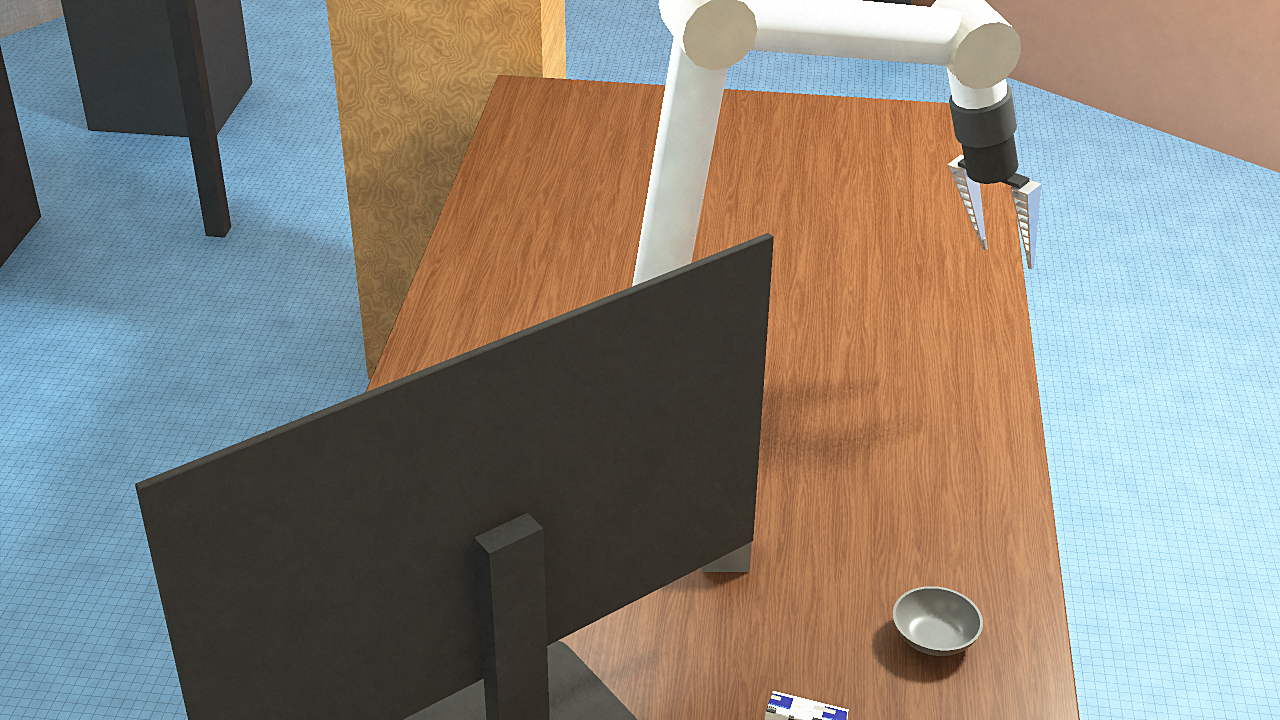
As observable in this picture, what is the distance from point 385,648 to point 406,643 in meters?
0.021

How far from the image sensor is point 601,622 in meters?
1.731

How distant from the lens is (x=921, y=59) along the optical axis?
175.9 cm

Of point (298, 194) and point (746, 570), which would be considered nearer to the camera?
point (746, 570)

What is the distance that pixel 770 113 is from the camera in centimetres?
265.3

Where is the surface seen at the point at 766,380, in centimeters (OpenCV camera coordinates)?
(16.0, 2.6, 207.5)

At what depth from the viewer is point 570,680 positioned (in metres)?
1.652

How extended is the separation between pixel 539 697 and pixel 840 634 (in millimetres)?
349

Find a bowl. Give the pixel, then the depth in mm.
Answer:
(937, 620), 1732 mm

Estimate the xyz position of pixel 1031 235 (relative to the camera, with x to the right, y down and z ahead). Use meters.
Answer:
(0.453, -0.144, 1.906)

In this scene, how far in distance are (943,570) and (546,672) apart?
498mm

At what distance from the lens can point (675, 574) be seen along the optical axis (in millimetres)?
1632

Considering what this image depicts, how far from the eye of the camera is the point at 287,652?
1.357 metres

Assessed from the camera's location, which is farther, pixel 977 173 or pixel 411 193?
pixel 411 193

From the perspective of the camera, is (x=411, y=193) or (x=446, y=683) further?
(x=411, y=193)

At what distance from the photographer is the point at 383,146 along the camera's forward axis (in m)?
2.904

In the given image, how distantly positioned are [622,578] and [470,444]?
28.6 centimetres

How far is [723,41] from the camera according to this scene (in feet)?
5.419
